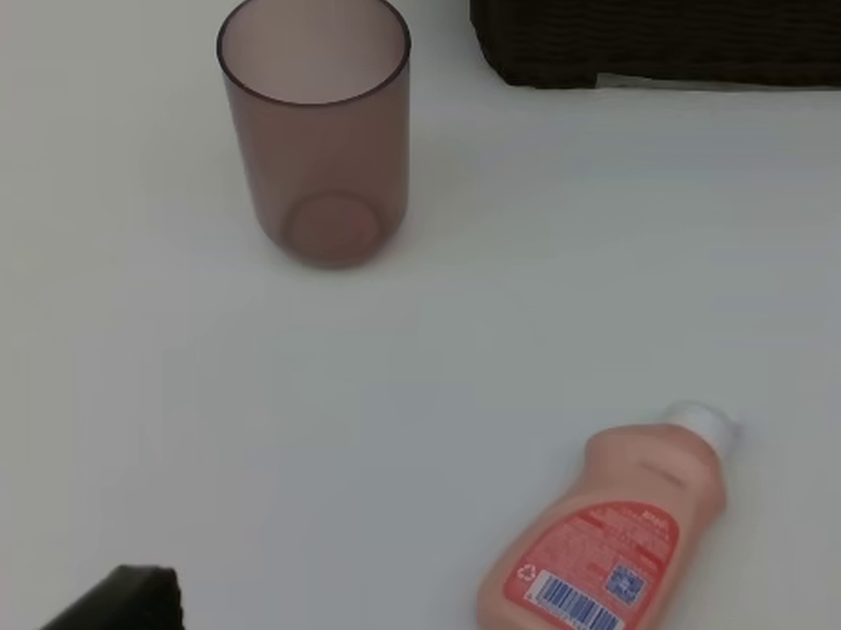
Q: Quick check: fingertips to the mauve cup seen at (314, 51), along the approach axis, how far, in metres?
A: 0.344 metres
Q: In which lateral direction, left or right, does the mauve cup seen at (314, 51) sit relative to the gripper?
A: left
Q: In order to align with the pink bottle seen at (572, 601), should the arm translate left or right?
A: right
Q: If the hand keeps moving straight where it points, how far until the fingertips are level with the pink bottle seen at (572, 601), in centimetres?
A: 18.9 centimetres
